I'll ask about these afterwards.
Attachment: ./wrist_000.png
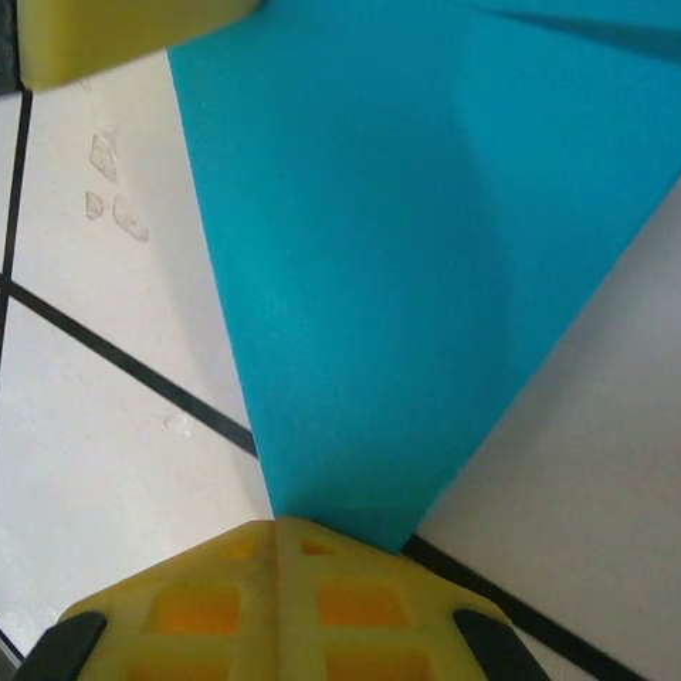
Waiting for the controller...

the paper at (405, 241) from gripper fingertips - 54 millimetres
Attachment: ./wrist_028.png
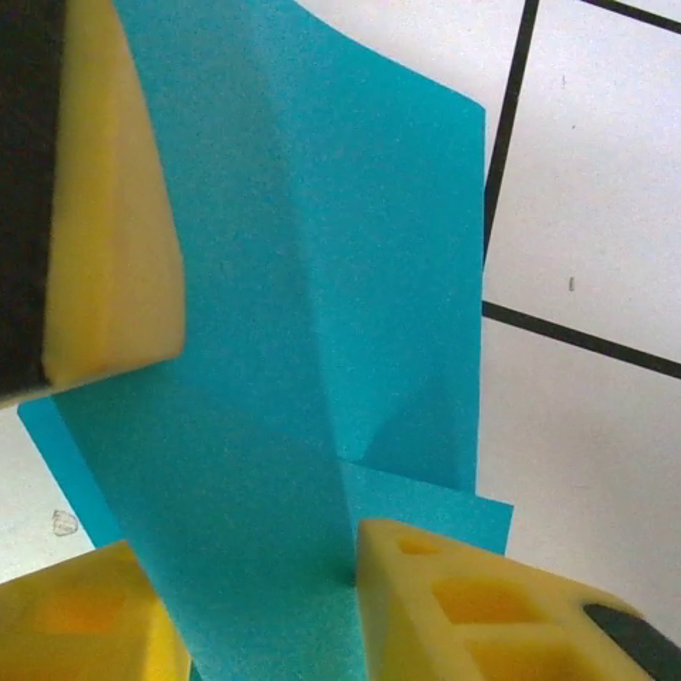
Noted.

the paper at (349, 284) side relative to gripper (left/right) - Right
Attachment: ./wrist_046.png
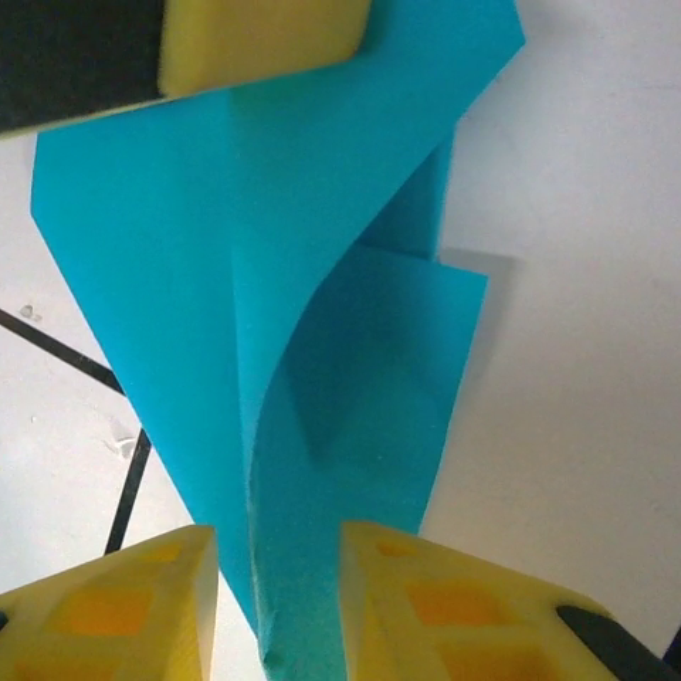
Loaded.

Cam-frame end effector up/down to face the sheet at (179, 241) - Up
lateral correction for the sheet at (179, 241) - Left
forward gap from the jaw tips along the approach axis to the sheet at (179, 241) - 45 millimetres
